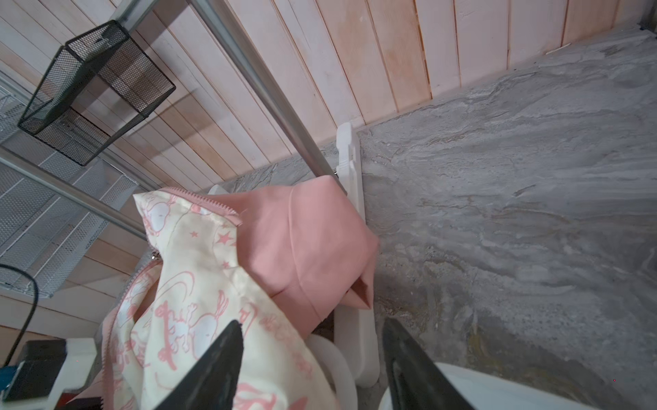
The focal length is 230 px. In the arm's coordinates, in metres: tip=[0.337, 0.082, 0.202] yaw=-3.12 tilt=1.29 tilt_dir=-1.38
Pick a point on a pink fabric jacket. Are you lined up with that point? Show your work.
Pink fabric jacket: pixel (306, 242)
Spot straight below the gripper: (420, 395)
Gap right in the image ≈ -0.038 m
Gap up in the image ≈ 0.085 m
Image right, in the arm's axes = (cos(yaw), sin(yaw)) = (cos(-3.12), sin(-3.12)) = (-1.000, -0.022)
Image up, in the arm's axes = (-sin(yaw), cos(yaw)) = (0.022, -1.000)
Move = gap right * image right + gap up * image up = -0.038 * (-1.000, -0.022) + 0.085 * (0.022, -1.000) = (0.040, -0.084) m
New position = tip + move = (0.337, 0.082) + (0.040, -0.084) = (0.377, -0.002) m
Length of the move = sqrt(0.040^2 + (-0.084)^2) = 0.093 m
Lined up (within 0.02 m)? 0.093 >= 0.02, so no
